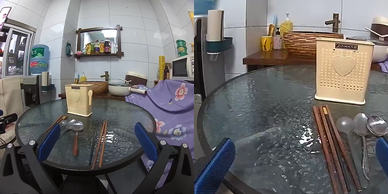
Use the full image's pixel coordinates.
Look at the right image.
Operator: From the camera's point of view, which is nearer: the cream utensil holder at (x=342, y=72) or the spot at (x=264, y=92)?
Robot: The cream utensil holder at (x=342, y=72).
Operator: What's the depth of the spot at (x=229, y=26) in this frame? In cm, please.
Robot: Roughly 99.9 centimetres from the viewpoint.
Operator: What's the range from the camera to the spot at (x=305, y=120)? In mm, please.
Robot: Roughly 363 millimetres.
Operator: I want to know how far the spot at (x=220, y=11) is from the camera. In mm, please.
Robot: Somewhere near 775 millimetres.
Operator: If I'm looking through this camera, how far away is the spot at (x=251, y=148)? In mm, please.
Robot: 276 millimetres, roughly.
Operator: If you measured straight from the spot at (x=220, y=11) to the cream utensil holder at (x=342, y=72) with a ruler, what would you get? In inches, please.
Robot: ~28.4 inches
